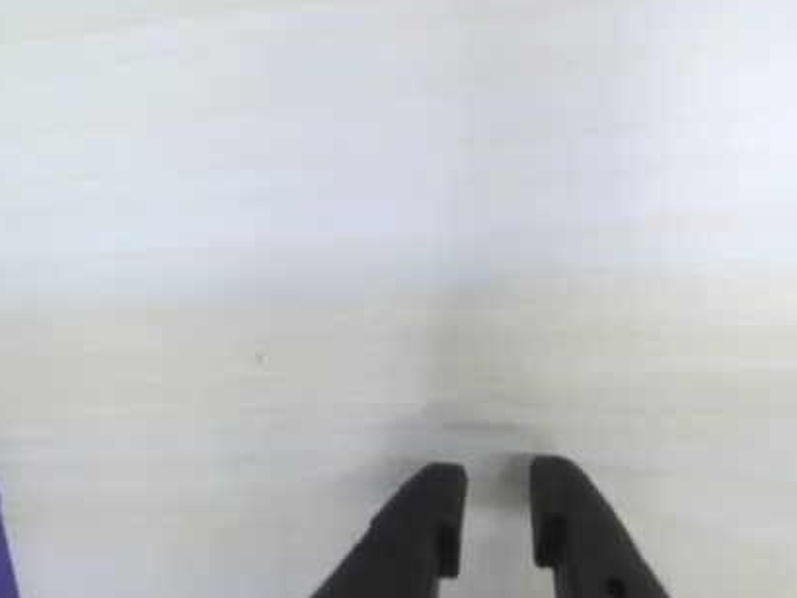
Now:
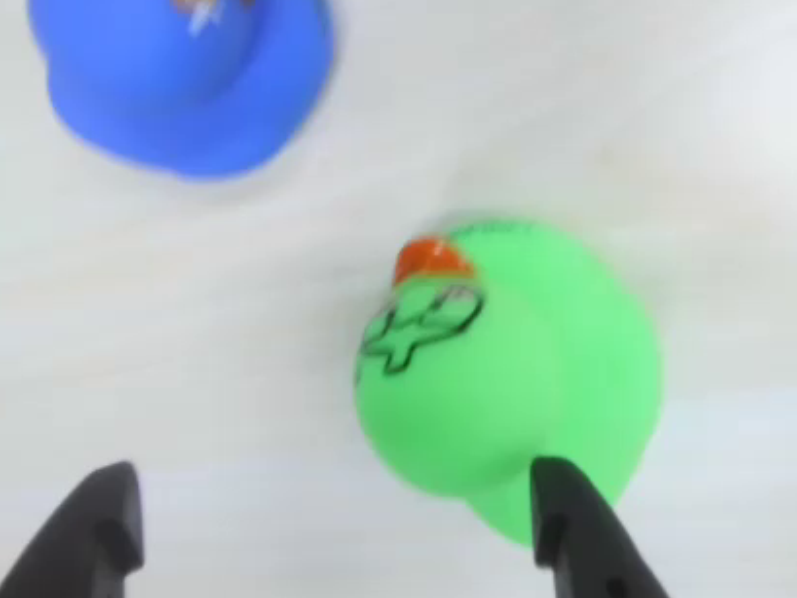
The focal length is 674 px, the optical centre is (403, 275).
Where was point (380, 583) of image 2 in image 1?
out of view
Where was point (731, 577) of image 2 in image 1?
[332, 36]
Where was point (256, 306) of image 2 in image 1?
out of view
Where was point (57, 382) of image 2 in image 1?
out of view
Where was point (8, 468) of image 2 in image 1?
out of view
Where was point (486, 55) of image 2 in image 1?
out of view
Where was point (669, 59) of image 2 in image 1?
out of view
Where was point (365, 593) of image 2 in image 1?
out of view
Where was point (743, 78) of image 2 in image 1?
out of view
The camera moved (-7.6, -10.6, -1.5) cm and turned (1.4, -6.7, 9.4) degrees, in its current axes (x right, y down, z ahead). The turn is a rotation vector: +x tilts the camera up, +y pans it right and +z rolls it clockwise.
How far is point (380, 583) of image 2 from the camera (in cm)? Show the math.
Same point in image 1: out of view, so can't triangulate
Estimated depth ≈ 17.0 cm
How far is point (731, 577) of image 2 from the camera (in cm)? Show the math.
Same point in image 1: (332, 36)
Lens distortion: small
Corrected for the turn = (332, 36) rotated by (-1.4, 6.7, -9.4) degrees = (375, 64)
Parallax in y = 64 - 577 = -513 px
Pixels from centre = 64 - 275 = -211 px
Depth = (focal length · move down - pixels from centre · move ahead) / parallax = (674 · (-10.6) - (-211) · (-1.5)) / (-513) = (-7144.4 - 316.5) / (-513) = -7460.9 / (-513) = 14.5 cm
